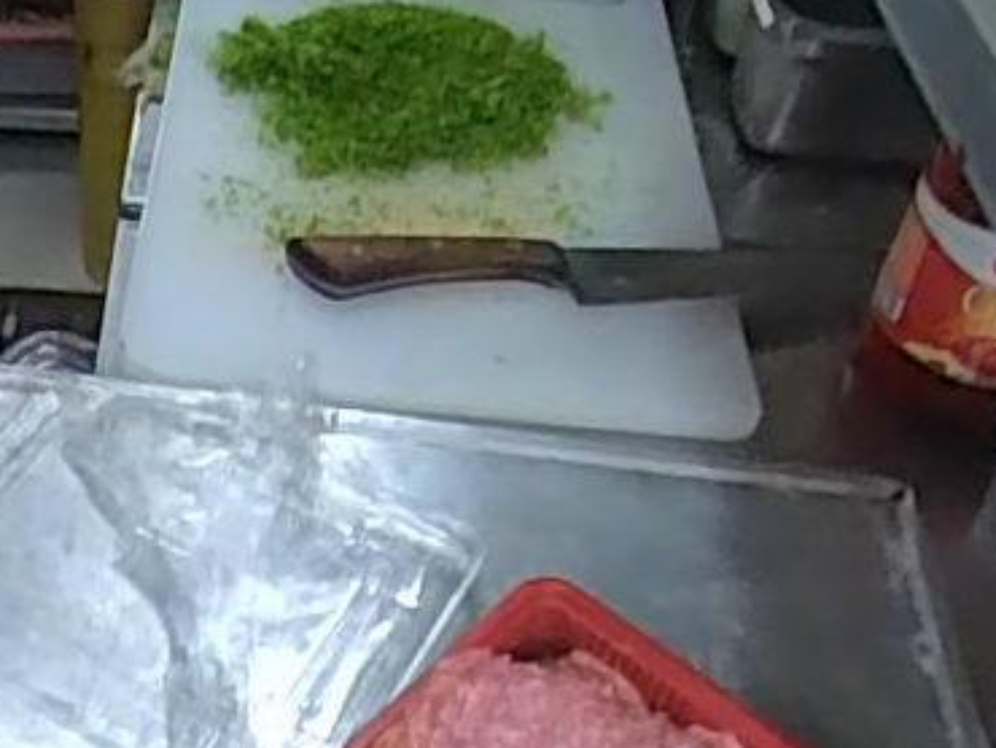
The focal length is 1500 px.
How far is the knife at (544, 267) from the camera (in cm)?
74.5
